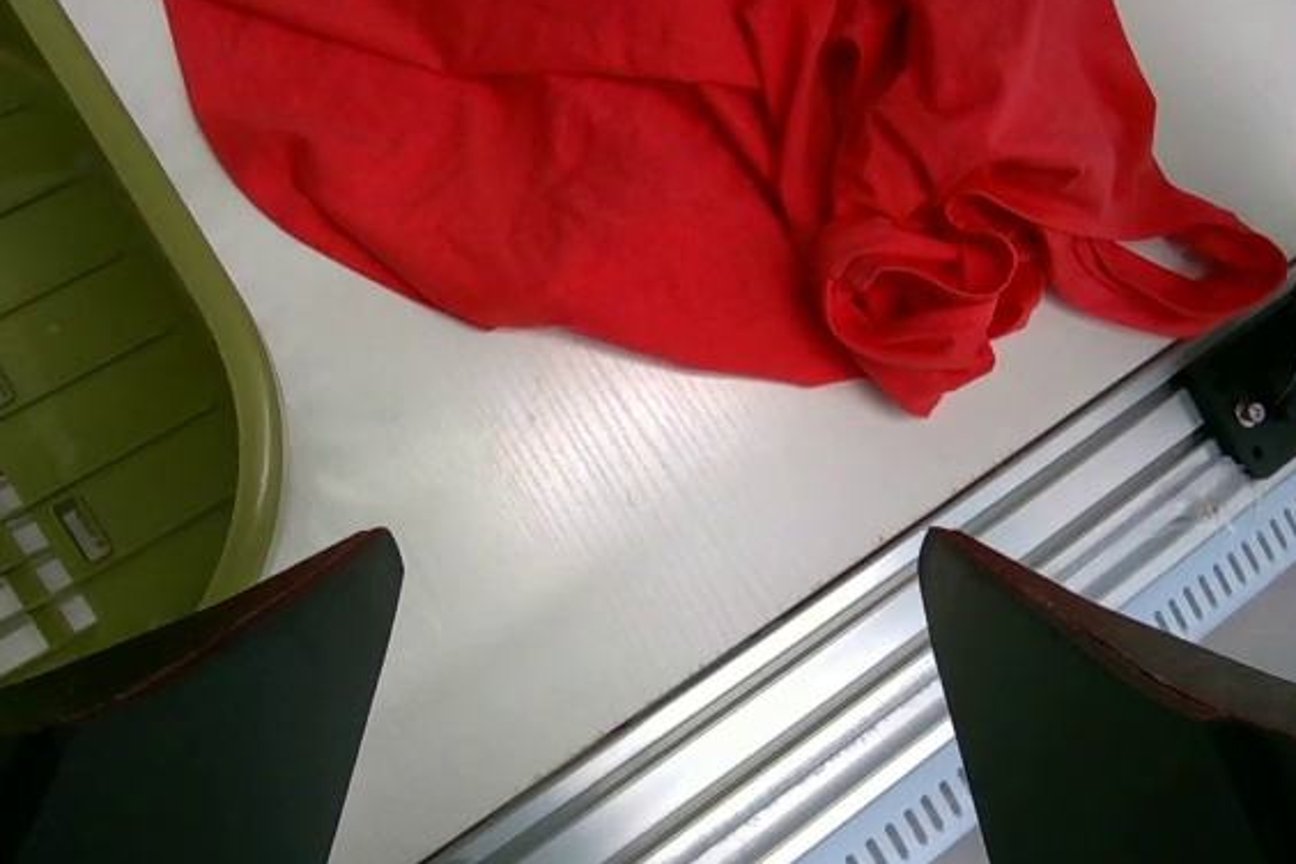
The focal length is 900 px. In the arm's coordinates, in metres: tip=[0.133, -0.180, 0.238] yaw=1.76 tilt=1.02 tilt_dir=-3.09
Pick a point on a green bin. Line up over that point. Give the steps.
Green bin: pixel (106, 444)
Spot straight below the gripper: (539, 546)
Gap right in the picture ≈ -0.159 m
Gap up in the picture ≈ 0.037 m
Picture right, in the arm's axes = (cos(yaw), sin(yaw)) = (cos(1.76), sin(1.76)) = (-0.188, 0.982)
Picture up, in the arm's axes = (-sin(yaw), cos(yaw)) = (-0.982, -0.188)
Move = gap right × picture right + gap up × picture up = -0.159 × (-0.188, 0.982) + 0.037 × (-0.982, -0.188) = (-0.006, -0.163) m
Target = tip + move = (0.133, -0.180) + (-0.006, -0.163) = (0.127, -0.343) m
Length of the move = √((-0.006)² + (-0.163)²) = 0.163 m
Lined up to begin with (within 0.02 m)? 0.163 ≥ 0.02, so no
